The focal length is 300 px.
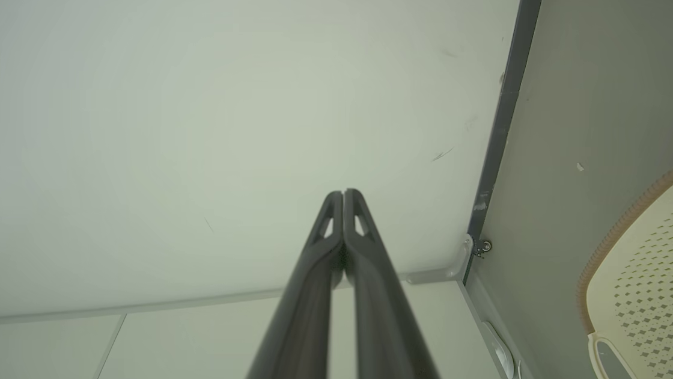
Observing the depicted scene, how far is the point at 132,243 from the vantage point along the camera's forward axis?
86.0 centimetres

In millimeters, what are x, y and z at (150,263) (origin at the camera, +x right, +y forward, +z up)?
(-589, 919, -234)

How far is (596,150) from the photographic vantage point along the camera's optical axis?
51.2 centimetres

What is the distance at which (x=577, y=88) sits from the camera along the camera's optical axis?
0.533 metres

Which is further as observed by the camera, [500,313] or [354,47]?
[500,313]

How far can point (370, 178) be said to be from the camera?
2.647ft

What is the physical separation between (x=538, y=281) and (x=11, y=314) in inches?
68.29

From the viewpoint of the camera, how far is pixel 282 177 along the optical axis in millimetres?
775

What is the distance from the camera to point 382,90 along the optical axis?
0.660 m

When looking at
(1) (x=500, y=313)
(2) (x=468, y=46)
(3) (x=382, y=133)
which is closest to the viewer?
(2) (x=468, y=46)

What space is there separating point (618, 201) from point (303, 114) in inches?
23.70

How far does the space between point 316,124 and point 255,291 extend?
67.4cm

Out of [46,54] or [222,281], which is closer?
[46,54]

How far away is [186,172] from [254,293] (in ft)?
1.717

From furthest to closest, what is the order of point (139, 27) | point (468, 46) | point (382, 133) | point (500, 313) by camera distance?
1. point (500, 313)
2. point (382, 133)
3. point (468, 46)
4. point (139, 27)

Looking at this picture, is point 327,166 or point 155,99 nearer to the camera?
point 155,99

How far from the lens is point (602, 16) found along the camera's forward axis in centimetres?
46.1

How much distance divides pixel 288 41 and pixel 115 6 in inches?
12.36

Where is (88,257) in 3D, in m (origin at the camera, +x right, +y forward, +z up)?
(-0.762, 0.874, -0.208)

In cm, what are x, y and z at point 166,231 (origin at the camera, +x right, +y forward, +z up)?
(-49.3, 84.5, -12.3)

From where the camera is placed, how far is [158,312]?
0.993 m

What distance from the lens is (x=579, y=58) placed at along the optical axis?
0.517m

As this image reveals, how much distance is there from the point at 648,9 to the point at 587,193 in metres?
0.300
